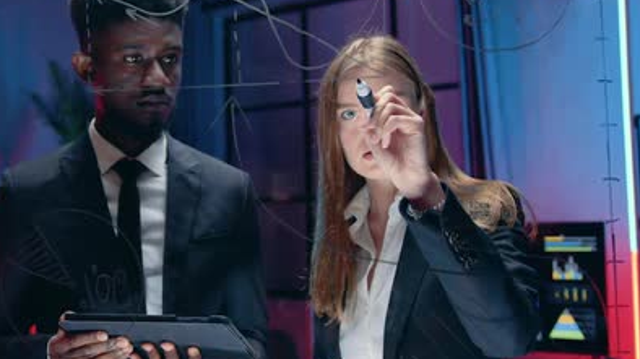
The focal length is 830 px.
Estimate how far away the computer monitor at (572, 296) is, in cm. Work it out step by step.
Edges: (575, 221), (575, 353)
Physical size ≈ 20.0 cm
Size in pixels = 353 - 221 = 132 px
Depth = focal length * physical size / size in pixels = 830 * 20.0 / 132 = 125.8 cm
